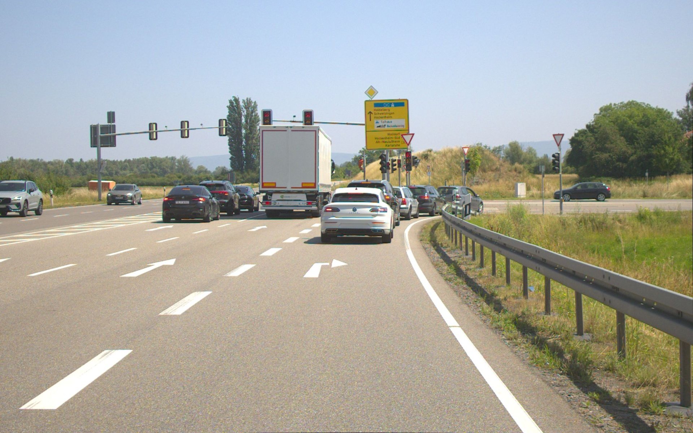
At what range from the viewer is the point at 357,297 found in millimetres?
16523

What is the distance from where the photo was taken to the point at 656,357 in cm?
1083

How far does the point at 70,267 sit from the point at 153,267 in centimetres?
149

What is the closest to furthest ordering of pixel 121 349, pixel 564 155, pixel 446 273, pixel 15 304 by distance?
pixel 121 349 < pixel 15 304 < pixel 446 273 < pixel 564 155

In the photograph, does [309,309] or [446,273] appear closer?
[309,309]

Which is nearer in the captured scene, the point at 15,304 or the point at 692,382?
the point at 692,382

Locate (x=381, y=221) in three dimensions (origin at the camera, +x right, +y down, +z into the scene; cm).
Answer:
(92, 24, 3068)

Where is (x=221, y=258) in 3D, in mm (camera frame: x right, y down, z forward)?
(-2451, 925, 24746)

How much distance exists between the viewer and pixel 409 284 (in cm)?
1882

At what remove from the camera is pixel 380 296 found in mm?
16699

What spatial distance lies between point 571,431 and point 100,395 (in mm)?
3481

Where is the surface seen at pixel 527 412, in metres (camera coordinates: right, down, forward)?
(1.24, 1.34, 8.33)

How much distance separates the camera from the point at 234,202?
56654 mm

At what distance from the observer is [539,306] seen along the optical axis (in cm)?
1558

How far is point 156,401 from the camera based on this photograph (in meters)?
8.72

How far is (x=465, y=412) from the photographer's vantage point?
8.32 m

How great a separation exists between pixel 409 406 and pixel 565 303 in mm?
7831

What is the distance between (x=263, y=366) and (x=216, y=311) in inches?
178

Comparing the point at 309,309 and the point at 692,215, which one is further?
the point at 692,215

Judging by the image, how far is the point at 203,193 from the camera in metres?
48.0

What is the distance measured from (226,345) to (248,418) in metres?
3.56

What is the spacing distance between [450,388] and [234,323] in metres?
4.76

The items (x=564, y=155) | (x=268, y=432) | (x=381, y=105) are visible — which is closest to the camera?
(x=268, y=432)
